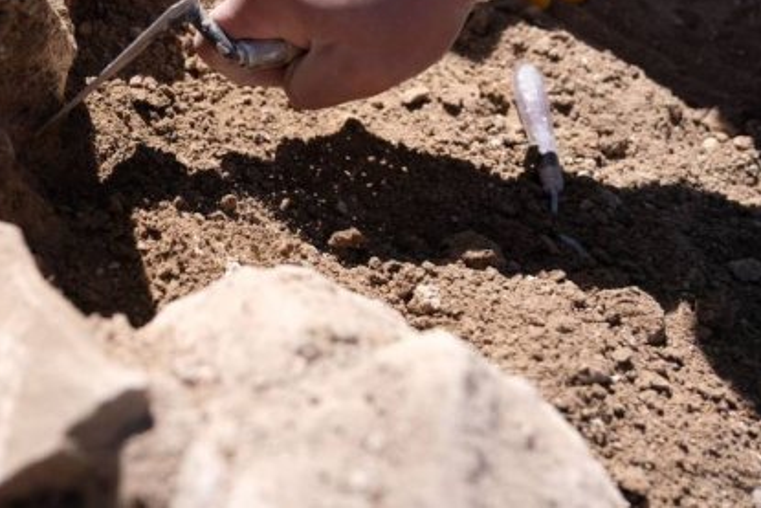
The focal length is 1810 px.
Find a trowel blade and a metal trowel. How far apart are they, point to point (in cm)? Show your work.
Trowel blade: at (134, 50), depth ≈ 78.9 cm
Metal trowel: at (208, 30), depth ≈ 78.5 cm
Gap in the image plane ≈ 3.3 cm
Depth gap = 78.9 - 78.5 = 0.4 cm
Straight-line distance = √(gap in the image plane² + depth gap²) = √(3.3² + 0.4²) = 3.3 cm
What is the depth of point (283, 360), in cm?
61.3
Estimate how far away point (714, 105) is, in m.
0.97
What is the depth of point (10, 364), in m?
0.60
